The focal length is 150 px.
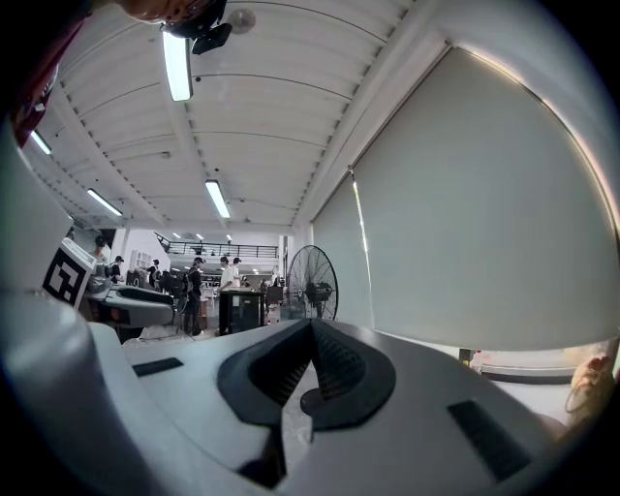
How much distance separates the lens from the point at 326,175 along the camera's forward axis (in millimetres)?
2104

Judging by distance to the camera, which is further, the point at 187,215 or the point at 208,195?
the point at 187,215

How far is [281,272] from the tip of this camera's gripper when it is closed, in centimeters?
461.1

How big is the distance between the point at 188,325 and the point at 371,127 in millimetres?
4639

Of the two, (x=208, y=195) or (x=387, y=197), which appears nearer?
(x=387, y=197)

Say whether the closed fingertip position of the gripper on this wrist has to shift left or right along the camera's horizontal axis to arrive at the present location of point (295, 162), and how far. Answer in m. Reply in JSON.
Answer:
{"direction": "left", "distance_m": 0.240}

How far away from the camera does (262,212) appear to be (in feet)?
11.450

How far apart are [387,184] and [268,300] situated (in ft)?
12.275

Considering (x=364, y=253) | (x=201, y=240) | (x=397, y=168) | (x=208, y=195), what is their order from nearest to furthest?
(x=397, y=168)
(x=364, y=253)
(x=208, y=195)
(x=201, y=240)

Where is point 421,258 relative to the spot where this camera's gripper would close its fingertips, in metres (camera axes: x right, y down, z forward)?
(0.786, 0.022, 0.791)

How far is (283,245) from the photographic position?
460.6 centimetres

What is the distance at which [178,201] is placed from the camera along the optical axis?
8.446 ft

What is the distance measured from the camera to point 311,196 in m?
2.630

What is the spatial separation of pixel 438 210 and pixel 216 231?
463.0cm

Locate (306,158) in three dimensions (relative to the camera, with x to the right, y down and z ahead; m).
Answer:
(-0.080, -1.349, 2.018)

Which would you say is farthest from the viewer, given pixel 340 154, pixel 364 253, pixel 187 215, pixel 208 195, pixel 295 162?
pixel 187 215

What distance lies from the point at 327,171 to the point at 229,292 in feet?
6.741

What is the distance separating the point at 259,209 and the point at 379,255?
9.690 ft

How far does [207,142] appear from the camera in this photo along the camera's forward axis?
149.0 cm

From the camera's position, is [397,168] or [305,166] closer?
[397,168]

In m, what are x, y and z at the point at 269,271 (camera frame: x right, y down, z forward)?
(-1.450, 0.835, 4.914)

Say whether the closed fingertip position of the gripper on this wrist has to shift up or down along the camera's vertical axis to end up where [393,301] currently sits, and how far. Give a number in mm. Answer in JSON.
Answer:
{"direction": "down", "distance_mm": 407}

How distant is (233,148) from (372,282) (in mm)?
2443

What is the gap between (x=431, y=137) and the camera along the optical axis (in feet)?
2.403

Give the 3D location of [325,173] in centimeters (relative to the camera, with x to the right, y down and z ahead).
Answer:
(21.4, -111.8, 208.1)

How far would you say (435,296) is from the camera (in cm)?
76.7

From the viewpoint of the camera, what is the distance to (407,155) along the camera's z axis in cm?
96.9
